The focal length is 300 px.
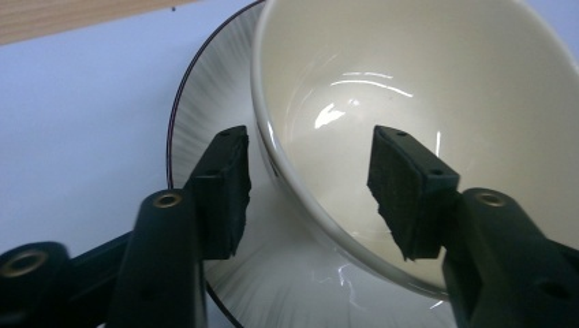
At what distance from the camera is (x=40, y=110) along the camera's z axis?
0.433ft

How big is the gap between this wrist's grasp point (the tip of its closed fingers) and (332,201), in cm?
4.8

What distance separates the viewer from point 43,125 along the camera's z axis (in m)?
0.130

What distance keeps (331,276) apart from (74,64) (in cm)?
15.7

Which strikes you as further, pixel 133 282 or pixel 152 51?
pixel 152 51

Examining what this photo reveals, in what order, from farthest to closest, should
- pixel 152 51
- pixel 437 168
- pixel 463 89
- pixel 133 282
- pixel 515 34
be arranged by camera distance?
pixel 152 51, pixel 463 89, pixel 515 34, pixel 437 168, pixel 133 282

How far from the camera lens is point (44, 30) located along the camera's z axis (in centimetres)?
15.1

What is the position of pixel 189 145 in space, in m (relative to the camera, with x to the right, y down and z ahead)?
(-0.039, -0.007, 0.116)

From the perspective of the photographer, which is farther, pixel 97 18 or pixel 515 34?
pixel 97 18

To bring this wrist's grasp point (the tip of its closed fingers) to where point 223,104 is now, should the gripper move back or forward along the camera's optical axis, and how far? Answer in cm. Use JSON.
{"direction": "forward", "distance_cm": 2.5}

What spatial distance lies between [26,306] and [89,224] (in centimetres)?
8.4

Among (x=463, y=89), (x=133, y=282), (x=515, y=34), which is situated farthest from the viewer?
(x=463, y=89)

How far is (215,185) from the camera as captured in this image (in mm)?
69

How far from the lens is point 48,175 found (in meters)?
0.124

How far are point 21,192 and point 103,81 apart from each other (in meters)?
0.059

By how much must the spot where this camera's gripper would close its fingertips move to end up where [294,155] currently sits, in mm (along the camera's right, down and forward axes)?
(-2, 0, 40)

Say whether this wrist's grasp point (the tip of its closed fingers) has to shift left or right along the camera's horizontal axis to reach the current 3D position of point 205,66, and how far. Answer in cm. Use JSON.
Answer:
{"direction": "left", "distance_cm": 4.0}

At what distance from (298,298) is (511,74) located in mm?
122

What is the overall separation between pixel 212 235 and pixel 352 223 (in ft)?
0.294

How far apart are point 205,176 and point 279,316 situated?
7.6 centimetres

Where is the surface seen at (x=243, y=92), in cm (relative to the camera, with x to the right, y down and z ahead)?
(-2.2, -3.4, 14.0)

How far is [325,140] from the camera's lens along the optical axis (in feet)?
0.506

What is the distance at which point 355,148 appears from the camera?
0.158 m

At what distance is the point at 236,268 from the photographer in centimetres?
11.4

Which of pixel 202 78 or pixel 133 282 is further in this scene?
pixel 202 78

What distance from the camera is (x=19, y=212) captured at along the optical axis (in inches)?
4.65

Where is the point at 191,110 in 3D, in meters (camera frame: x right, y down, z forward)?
(-0.039, -0.022, 0.118)
